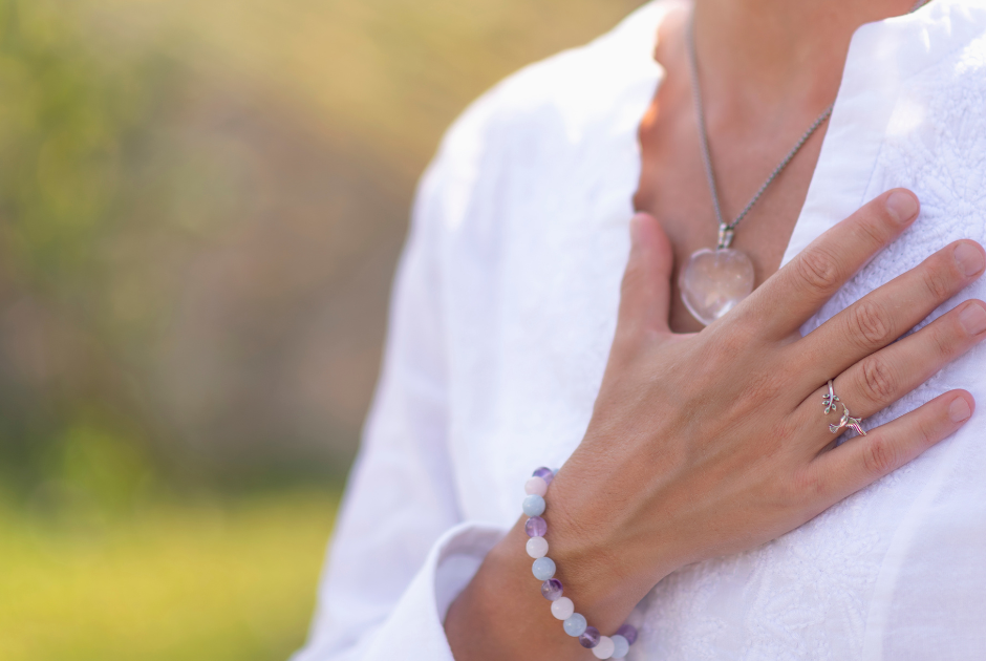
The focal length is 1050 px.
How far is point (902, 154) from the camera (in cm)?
34.1
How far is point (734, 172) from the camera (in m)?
0.411
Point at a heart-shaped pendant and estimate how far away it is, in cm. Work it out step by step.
Location: (715, 282)
Endpoints: (687, 307), (745, 254)
Size in pixels = √((745 - 687)² + (307 - 254)²) = 79 px
True size ≈ 2.9 cm
Distance from the camera = focal length × true size / size in pixels = 1050 × 2.9 / 79 = 38.5 cm
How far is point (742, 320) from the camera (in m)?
0.338
